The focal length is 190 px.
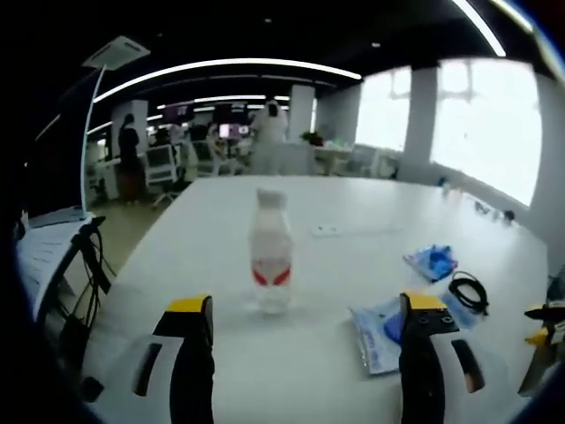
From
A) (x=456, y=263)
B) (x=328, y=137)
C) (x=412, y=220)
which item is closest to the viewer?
(x=456, y=263)

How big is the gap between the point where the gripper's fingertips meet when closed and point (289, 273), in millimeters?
93

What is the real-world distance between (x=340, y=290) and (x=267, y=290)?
0.137 metres

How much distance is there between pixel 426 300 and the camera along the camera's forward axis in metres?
0.082

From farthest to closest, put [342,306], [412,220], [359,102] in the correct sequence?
[359,102]
[412,220]
[342,306]

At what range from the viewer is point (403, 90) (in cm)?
248.4

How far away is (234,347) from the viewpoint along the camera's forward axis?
0.599ft

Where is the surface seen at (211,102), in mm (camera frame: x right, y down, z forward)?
(-2678, -3419, 4337)

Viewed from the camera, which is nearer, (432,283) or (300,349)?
(300,349)

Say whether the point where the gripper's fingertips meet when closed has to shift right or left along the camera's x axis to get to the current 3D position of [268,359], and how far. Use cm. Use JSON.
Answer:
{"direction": "left", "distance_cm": 3.7}

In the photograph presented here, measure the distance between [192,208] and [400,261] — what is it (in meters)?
0.609

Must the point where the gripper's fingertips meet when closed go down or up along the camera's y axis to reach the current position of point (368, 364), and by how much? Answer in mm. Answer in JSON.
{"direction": "down", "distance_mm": 122}

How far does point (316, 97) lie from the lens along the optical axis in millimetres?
5582

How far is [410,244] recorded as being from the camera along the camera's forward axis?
443 millimetres

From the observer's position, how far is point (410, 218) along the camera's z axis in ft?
1.967

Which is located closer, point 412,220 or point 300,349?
point 300,349

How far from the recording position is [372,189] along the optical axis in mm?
898

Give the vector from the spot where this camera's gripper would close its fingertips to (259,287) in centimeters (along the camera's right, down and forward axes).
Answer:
(-4.9, 3.6, 9.2)

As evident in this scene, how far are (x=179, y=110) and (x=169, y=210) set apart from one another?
305.4 centimetres

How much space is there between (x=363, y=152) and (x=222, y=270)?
3157 millimetres

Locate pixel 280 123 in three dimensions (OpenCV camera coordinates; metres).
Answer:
(-0.285, -1.265, 2.298)

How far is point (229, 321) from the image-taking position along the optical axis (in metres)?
0.217

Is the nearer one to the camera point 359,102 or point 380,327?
point 380,327

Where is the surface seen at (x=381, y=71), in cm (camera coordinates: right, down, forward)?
(173.2, -312.5, 286.2)

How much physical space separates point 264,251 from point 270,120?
2.442 meters

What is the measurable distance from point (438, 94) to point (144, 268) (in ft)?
11.209

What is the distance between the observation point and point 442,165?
206.3 cm
